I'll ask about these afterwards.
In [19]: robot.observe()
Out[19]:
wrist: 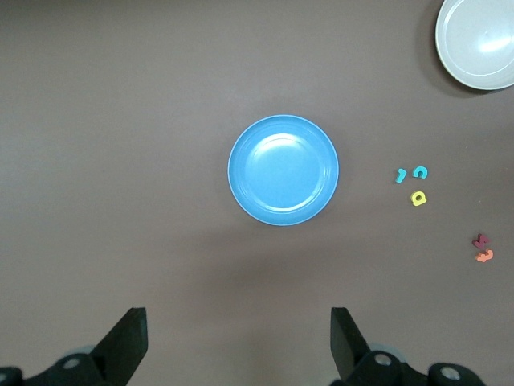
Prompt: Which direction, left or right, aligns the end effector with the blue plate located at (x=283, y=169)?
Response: right

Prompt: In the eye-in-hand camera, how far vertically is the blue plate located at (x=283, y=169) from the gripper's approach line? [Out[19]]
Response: up 76 mm

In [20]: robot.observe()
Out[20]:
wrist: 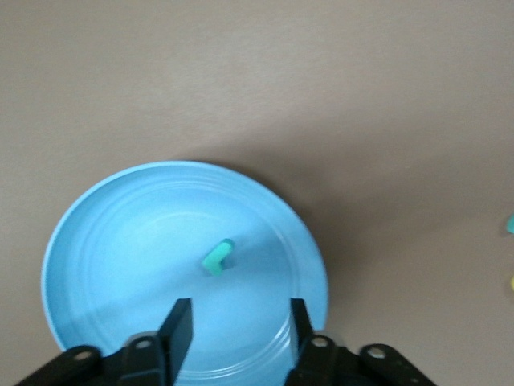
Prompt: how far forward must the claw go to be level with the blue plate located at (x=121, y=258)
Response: 63 mm

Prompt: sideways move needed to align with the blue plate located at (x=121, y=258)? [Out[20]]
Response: left 91 mm

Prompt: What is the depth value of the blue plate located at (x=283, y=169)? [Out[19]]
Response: 571 mm

